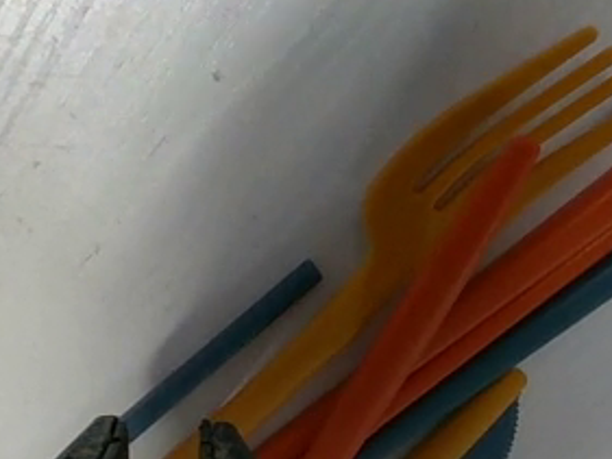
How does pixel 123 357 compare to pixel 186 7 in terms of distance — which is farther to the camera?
pixel 123 357

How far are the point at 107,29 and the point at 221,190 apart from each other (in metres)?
0.032

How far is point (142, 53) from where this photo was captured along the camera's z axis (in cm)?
14.2

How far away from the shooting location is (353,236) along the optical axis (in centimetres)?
15.5

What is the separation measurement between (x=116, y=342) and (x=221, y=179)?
0.038 meters

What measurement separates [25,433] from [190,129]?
0.238 feet

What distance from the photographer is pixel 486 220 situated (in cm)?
14.2

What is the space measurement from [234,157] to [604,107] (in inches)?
2.38

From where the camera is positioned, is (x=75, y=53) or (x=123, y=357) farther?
(x=123, y=357)

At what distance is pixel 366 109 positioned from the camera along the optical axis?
147 millimetres

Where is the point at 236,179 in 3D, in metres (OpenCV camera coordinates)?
(-0.012, -0.008, 0.150)

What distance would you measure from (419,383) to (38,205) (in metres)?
0.077

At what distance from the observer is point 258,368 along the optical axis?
16.3 centimetres

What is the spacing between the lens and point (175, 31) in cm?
14.1

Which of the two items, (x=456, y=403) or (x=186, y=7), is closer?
(x=186, y=7)

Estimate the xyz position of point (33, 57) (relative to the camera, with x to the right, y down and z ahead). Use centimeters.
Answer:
(-4.5, -2.8, 14.1)

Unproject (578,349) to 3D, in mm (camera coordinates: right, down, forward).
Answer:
(50, 23, 165)

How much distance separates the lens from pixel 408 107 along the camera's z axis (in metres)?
0.147

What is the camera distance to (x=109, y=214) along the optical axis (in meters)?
0.151

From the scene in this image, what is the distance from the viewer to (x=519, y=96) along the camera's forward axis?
5.77 inches

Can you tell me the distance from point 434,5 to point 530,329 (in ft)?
0.192
